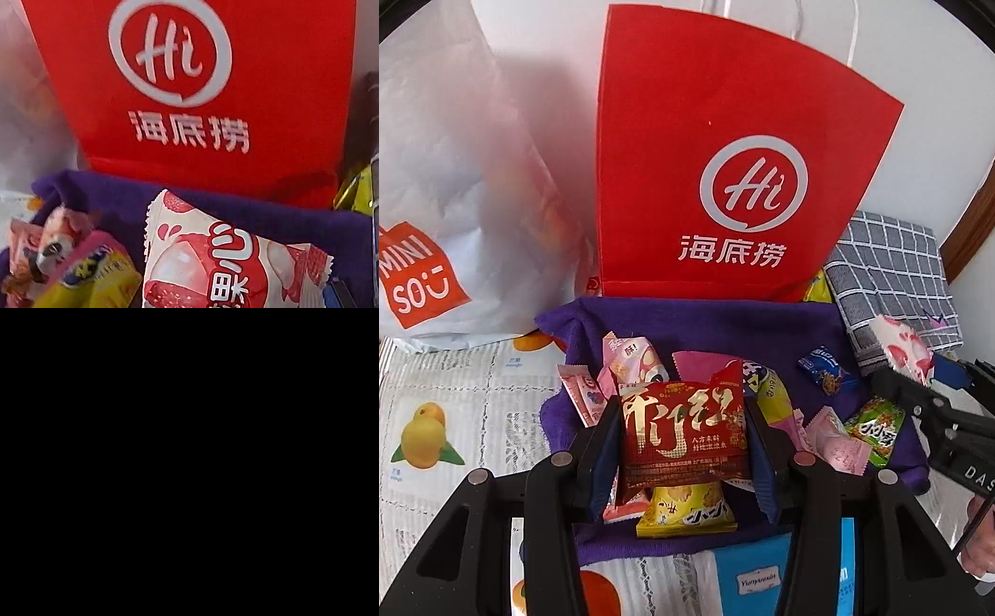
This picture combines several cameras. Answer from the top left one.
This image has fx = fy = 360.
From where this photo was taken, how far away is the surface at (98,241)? 22.1cm
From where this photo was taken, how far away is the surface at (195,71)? 22.1cm
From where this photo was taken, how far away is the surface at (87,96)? 27.1cm
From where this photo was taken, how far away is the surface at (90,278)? 18.1cm
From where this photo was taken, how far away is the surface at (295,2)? 17.2cm
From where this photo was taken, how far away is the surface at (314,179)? 24.7cm
